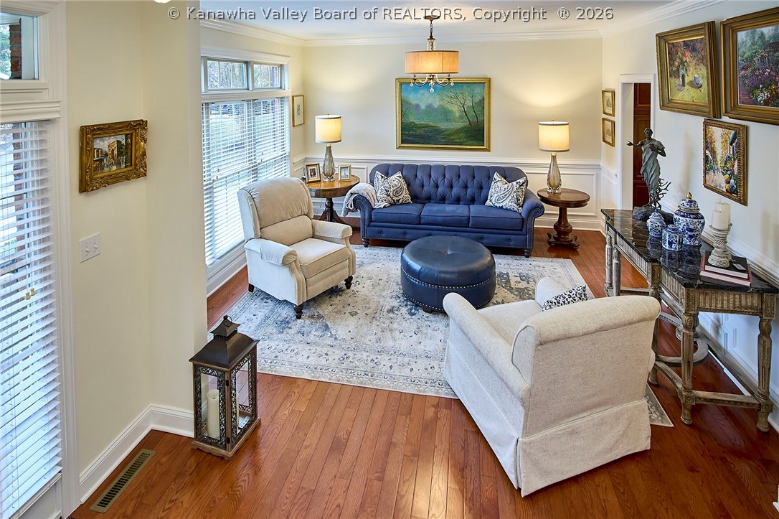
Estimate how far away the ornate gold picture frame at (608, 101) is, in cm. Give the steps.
Endpoints: (608, 89), (608, 116)
Real size ≈ 32.8 cm
Size in the image = 116 − 89 = 27 px
Focal length ≈ 370 px
Distance from the camera = focal length × real size ÷ size in the image = 370 × 32.8 ÷ 27 = 449.5 cm
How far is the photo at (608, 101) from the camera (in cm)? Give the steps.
Endpoints: (608, 89), (608, 116)
Real size ≈ 32.9 cm
Size in the image = 116 − 89 = 27 px
Distance from the camera = focal length × real size ÷ size in the image = 370 × 32.9 ÷ 27 = 450.9 cm
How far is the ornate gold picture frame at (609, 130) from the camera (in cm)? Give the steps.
Endpoints: (608, 118), (608, 145)
Real size ≈ 33.4 cm
Size in the image = 145 − 118 = 27 px
Distance from the camera = focal length × real size ÷ size in the image = 370 × 33.4 ÷ 27 = 457.7 cm
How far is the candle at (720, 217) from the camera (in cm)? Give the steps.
Endpoints: (720, 201), (720, 230)
Real size ≈ 16.9 cm
Size in the image = 230 − 201 = 29 px
Distance from the camera = focal length × real size ÷ size in the image = 370 × 16.9 ÷ 29 = 215.6 cm
